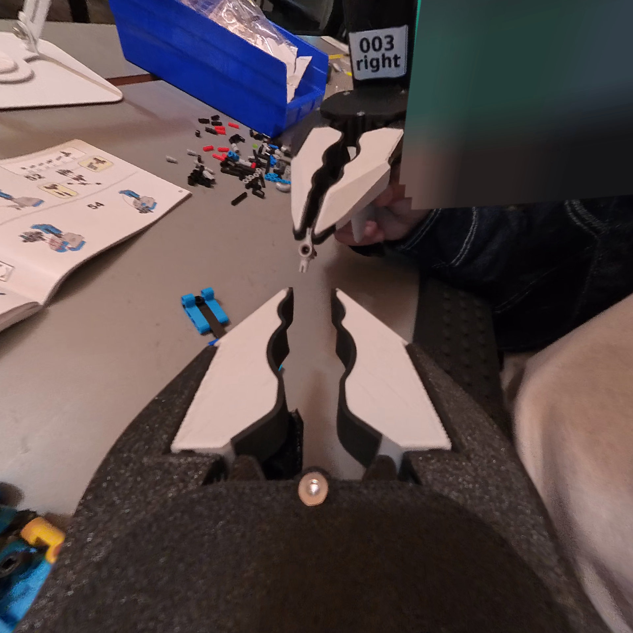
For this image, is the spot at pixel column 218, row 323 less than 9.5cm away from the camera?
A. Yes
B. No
B

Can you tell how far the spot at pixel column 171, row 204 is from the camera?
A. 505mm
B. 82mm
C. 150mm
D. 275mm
D

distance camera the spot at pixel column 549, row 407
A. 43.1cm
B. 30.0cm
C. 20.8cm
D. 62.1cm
C

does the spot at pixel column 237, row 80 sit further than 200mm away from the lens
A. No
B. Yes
B

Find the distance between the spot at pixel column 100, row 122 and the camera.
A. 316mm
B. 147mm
A

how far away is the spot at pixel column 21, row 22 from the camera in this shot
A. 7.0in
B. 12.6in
B

